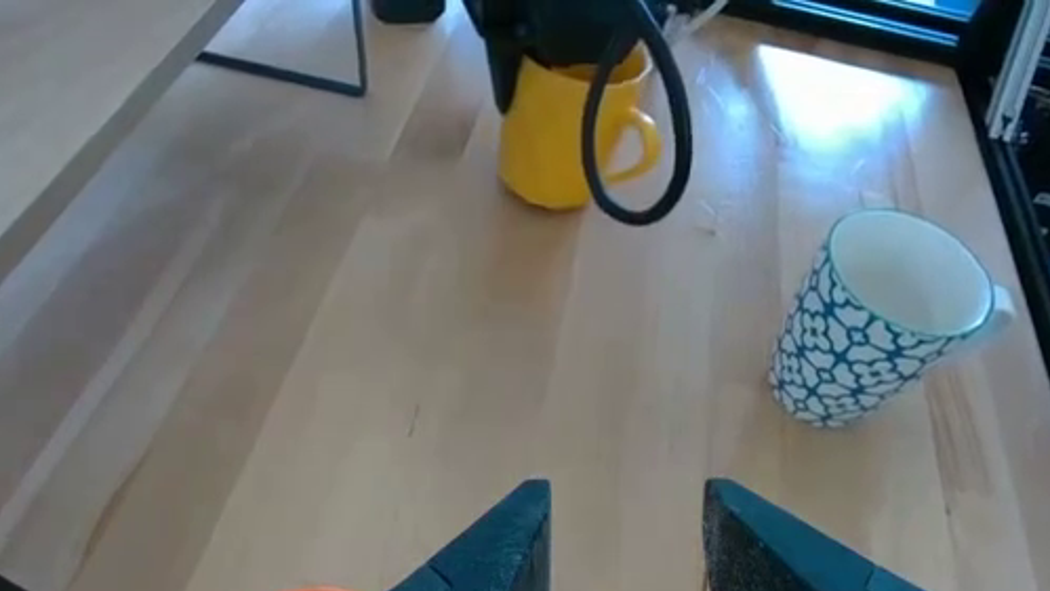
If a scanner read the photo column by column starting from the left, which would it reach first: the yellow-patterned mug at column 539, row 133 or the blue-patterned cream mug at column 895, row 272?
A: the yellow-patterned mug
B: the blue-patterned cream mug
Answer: A
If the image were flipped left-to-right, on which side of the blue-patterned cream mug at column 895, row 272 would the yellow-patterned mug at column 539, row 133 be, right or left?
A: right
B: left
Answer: A
